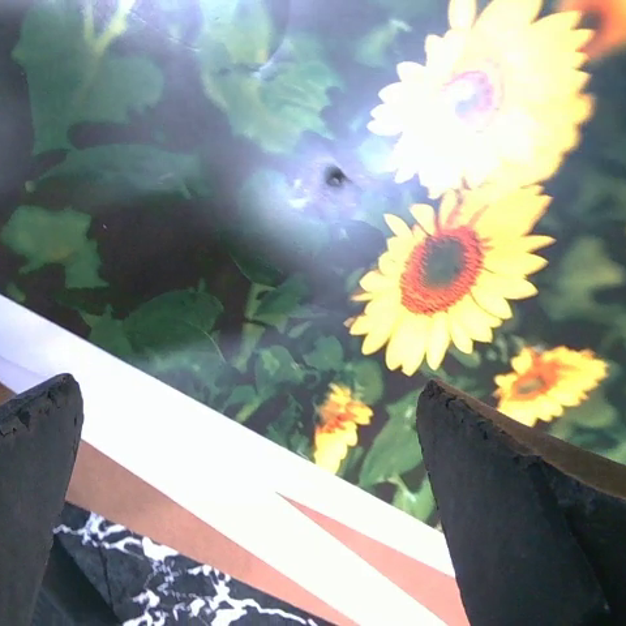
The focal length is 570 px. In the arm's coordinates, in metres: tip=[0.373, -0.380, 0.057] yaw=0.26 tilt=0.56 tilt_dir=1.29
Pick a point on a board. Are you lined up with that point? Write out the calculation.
Board: pixel (146, 489)
Going straight down, the gripper lands at: (216, 333)
Offset right in the picture ~ -0.027 m
Offset up in the picture ~ -0.058 m
Picture right, in the arm's axes = (cos(yaw), sin(yaw)) = (cos(0.26), sin(0.26)) = (0.966, 0.257)
Picture up, in the arm's axes = (-sin(yaw), cos(yaw)) = (-0.257, 0.966)
Move = offset right * picture right + offset up * picture up = -0.027 * (0.966, 0.257) + (-0.058) * (-0.257, 0.966) = (-0.011, -0.063) m
Goal = tip + move = (0.373, -0.380) + (-0.011, -0.063) = (0.362, -0.443) m
Distance to move = sqrt((-0.011)**2 + (-0.063)**2) = 0.064 m
Lined up (within 0.02 m)? 0.064 >= 0.02, so no
